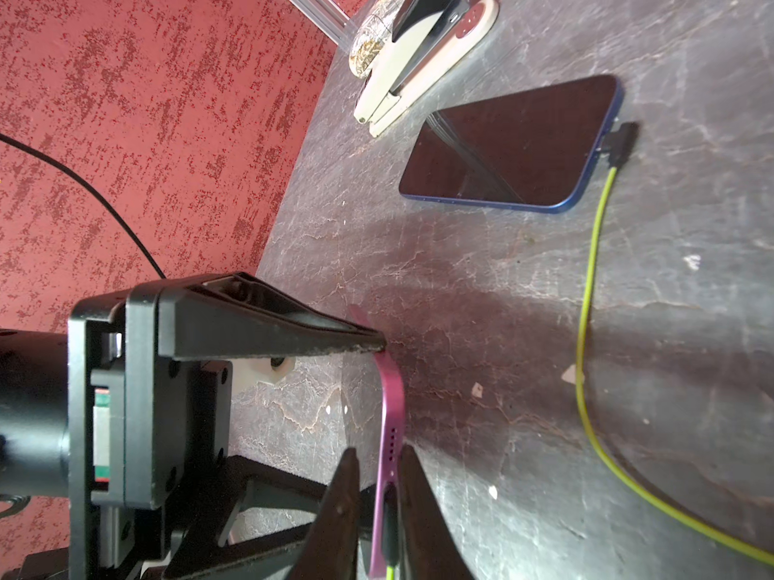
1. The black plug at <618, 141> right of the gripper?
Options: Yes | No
Yes
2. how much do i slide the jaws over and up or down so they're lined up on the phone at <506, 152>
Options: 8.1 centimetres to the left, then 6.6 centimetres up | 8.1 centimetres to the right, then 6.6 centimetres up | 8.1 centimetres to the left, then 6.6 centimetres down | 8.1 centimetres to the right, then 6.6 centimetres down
8.1 centimetres to the right, then 6.6 centimetres up
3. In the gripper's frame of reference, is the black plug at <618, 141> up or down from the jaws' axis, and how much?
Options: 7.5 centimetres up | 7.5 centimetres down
7.5 centimetres up
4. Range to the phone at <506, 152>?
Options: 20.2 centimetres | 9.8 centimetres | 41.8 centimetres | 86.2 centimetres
20.2 centimetres
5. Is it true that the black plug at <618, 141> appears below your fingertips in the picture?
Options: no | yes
no
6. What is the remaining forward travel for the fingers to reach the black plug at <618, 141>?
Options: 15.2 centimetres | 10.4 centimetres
10.4 centimetres
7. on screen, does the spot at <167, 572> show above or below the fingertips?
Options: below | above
below
